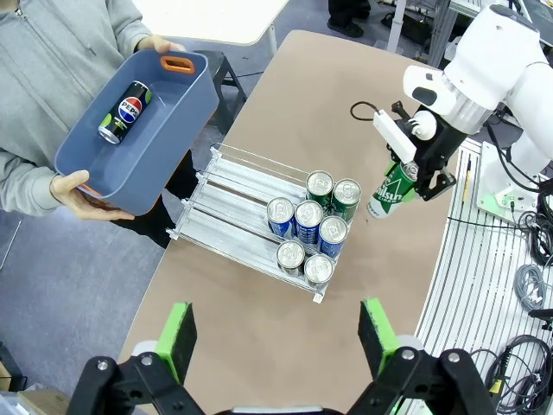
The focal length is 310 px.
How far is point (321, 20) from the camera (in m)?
2.205
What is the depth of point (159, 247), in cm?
164.4
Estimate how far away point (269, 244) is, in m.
0.683
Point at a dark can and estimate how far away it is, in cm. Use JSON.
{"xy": [117, 123], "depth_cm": 52.7}
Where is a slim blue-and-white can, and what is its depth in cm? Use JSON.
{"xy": [279, 207], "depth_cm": 56.8}
